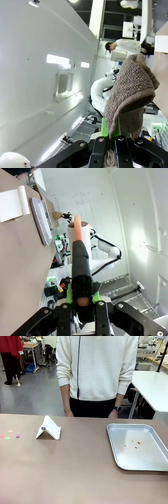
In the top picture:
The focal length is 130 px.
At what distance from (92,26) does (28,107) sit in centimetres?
533.1

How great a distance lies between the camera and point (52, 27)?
8.420ft

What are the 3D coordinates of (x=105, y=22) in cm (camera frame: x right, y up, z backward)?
(110.7, 326.7, -616.5)

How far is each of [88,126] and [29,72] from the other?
3.66 metres

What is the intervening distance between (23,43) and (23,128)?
152.9 cm

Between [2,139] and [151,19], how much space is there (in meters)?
2.97

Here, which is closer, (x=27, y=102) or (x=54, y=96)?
(x=27, y=102)

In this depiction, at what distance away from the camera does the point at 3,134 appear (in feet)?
5.32

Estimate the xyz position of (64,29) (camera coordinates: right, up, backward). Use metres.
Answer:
(-0.498, 1.406, -3.057)

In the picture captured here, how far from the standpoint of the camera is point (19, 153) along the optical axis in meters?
1.97

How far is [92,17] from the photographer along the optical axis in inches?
236.99

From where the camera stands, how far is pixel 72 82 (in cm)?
411.5

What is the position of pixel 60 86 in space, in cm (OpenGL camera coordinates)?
(-62.1, -6.8, -337.0)

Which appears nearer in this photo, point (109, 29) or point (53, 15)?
point (53, 15)

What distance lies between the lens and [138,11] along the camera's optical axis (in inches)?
221.15

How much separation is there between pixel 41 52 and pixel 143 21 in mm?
1980

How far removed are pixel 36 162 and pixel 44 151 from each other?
1.297 feet

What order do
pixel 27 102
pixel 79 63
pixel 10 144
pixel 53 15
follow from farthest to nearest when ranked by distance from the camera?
pixel 79 63 > pixel 53 15 > pixel 27 102 > pixel 10 144

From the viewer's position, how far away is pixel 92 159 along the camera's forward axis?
0.257 ft

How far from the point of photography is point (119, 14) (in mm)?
5931

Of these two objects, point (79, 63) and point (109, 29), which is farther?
point (109, 29)

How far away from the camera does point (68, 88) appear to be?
3.83 m

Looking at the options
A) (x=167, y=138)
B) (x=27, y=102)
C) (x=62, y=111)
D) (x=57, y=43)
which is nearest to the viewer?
(x=167, y=138)
